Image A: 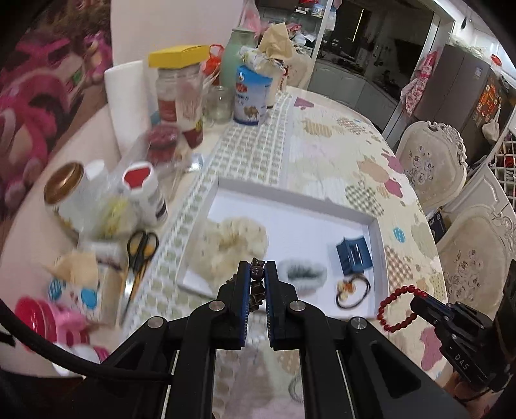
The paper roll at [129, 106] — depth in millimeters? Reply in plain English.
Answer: The estimated depth of the paper roll at [129, 106] from the camera is 277 millimeters.
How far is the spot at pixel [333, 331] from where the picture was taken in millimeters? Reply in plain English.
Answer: The estimated depth of the spot at pixel [333, 331] from the camera is 61 millimeters.
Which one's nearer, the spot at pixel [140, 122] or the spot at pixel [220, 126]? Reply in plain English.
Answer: Weighing the spot at pixel [140, 122] against the spot at pixel [220, 126] for camera distance, the nearer is the spot at pixel [140, 122].
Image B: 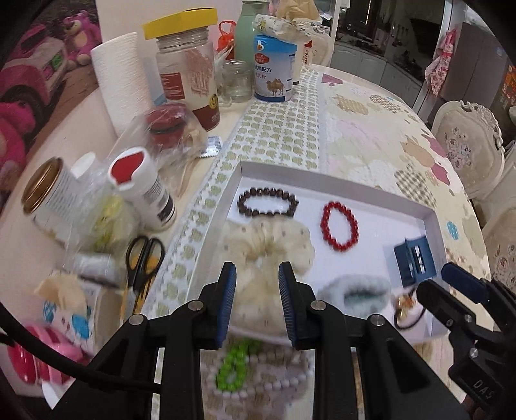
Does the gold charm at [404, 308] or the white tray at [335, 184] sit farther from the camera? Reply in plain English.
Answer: Measured from the camera, the farther of the gold charm at [404, 308] and the white tray at [335, 184] is the white tray.
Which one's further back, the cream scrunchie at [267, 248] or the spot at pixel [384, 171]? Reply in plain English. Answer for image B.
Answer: Ranking the cream scrunchie at [267, 248] and the spot at pixel [384, 171] by depth, the farther comes out as the spot at pixel [384, 171].
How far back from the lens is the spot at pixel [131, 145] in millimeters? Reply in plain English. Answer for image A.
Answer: The estimated depth of the spot at pixel [131, 145] from the camera is 284 millimeters.
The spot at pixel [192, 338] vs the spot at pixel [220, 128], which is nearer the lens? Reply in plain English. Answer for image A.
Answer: Of the spot at pixel [192, 338] and the spot at pixel [220, 128], the shallower in depth is the spot at pixel [192, 338].
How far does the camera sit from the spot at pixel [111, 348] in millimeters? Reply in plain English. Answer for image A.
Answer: The spot at pixel [111, 348] lies at roughly 186 millimeters from the camera.
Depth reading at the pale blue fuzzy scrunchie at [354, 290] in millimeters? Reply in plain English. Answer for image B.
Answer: The camera is separated from the pale blue fuzzy scrunchie at [354, 290] by 168 millimeters.
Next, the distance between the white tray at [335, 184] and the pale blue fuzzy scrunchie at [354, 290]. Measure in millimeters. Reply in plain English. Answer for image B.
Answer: A straight line from the white tray at [335, 184] to the pale blue fuzzy scrunchie at [354, 290] would be 155 millimeters long.
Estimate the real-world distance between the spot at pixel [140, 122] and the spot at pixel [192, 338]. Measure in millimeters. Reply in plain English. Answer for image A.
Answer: Going straight from the spot at pixel [140, 122] to the spot at pixel [192, 338] covers 411 millimeters.
